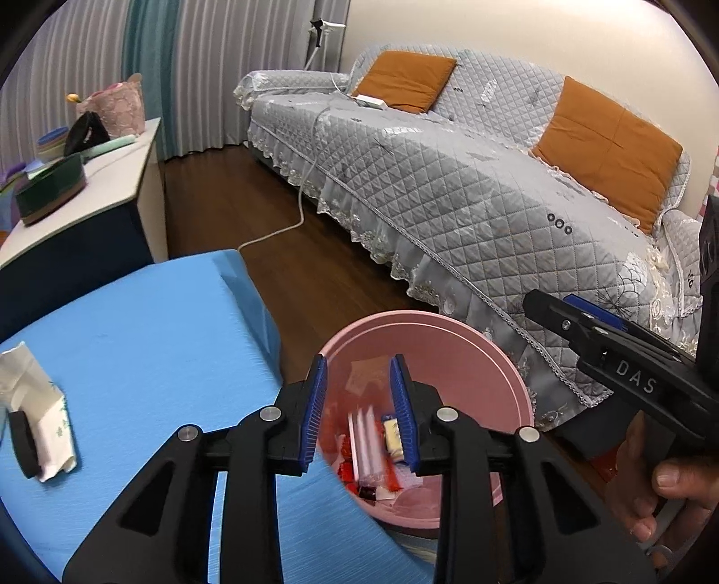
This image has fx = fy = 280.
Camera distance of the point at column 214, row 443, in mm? 66mm.
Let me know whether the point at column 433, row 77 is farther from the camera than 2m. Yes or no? No.
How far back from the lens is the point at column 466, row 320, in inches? 22.2in.
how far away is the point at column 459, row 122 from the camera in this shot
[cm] 101.0cm.
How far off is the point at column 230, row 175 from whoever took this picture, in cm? 131.5cm.
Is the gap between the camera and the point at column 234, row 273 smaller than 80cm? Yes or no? Yes.
